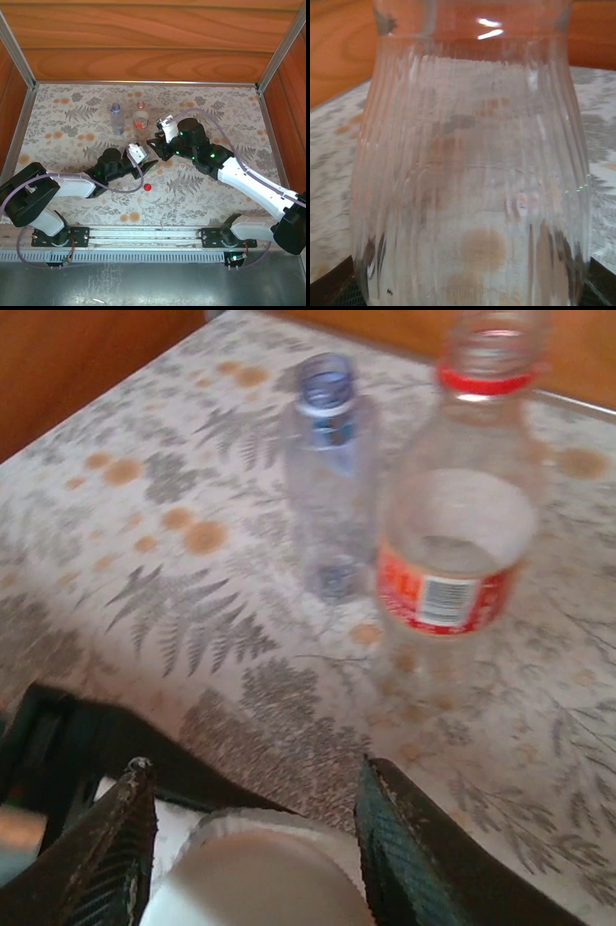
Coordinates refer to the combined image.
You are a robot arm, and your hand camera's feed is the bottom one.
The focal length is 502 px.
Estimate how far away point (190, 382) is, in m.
0.608
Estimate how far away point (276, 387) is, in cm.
56.7
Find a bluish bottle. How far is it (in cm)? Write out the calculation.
Position in the image: (330, 478)
Endpoints: (285, 479), (377, 475)
Apparent size = sqrt((377 - 285)**2 + (479 - 475)**2) = 92 px
Actual size ~ 5.6 cm
Depth = focal length * actual size / apparent size = 502 * 5.6 / 92 = 30.6 cm
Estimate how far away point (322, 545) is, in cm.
33.1
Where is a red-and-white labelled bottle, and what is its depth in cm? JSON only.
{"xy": [459, 516], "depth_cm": 18.5}
